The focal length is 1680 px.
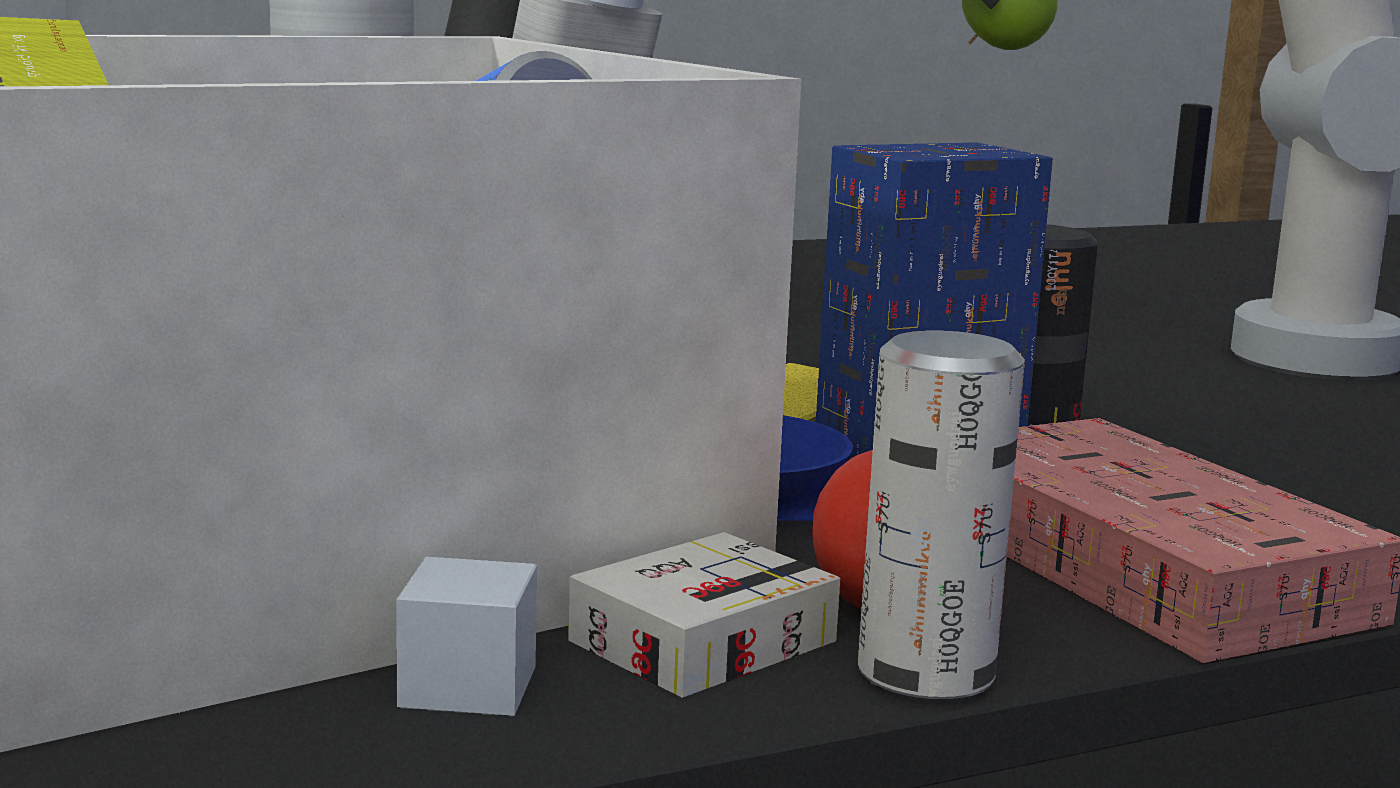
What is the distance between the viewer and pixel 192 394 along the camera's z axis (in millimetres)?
576

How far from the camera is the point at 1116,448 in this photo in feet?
2.730

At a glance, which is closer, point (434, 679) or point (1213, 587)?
point (434, 679)

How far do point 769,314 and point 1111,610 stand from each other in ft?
0.640

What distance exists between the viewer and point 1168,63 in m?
3.946

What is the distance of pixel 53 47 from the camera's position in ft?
2.202

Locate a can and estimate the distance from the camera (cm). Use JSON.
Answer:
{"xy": [939, 514], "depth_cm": 61.1}

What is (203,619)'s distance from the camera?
597mm

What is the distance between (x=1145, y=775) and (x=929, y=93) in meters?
2.423

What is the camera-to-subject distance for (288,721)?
0.599m

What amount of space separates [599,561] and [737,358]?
0.337 feet

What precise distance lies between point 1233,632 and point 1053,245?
1.003ft

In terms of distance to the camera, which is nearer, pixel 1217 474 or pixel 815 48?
pixel 1217 474

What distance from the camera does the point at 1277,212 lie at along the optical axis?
394.6cm

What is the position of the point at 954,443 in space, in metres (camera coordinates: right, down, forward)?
(0.091, 0.018, 0.604)

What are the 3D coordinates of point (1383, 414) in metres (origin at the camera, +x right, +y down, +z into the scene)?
(0.437, 0.013, 1.078)

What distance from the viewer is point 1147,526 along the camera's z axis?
0.719 meters

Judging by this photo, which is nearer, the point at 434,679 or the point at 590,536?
the point at 434,679
